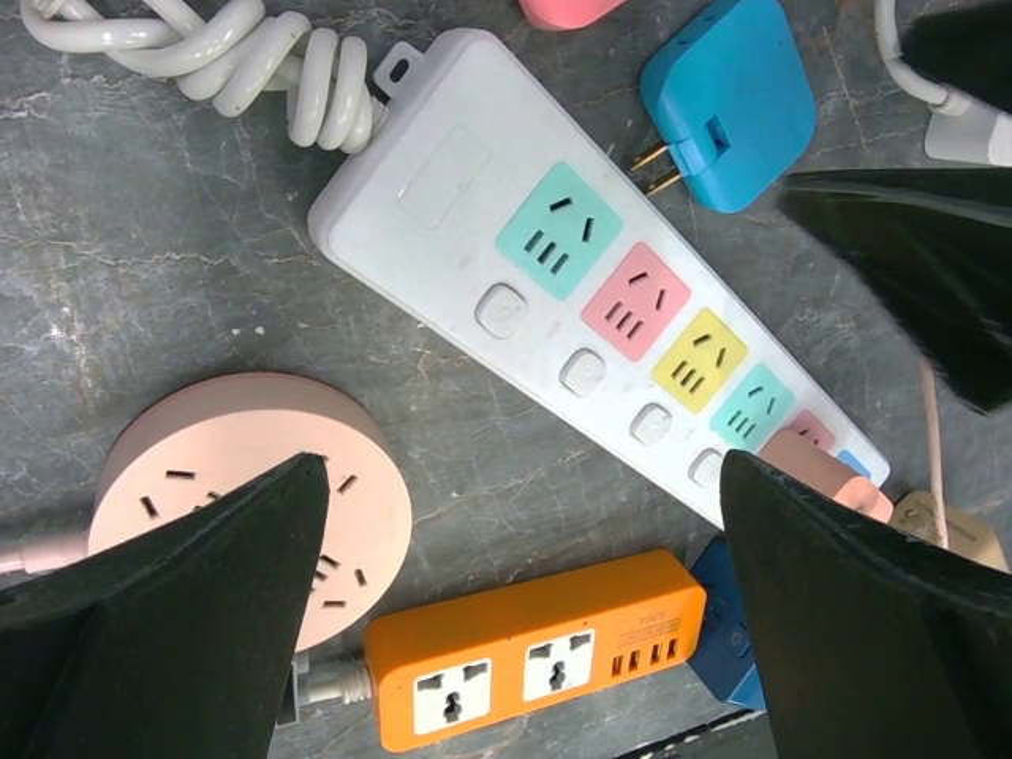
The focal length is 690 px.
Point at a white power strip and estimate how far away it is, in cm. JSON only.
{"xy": [483, 217], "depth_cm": 20.8}
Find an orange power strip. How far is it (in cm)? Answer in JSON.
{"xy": [492, 655], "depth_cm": 28.7}
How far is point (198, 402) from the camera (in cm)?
21.0
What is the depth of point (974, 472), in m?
0.446
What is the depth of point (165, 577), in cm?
8.3
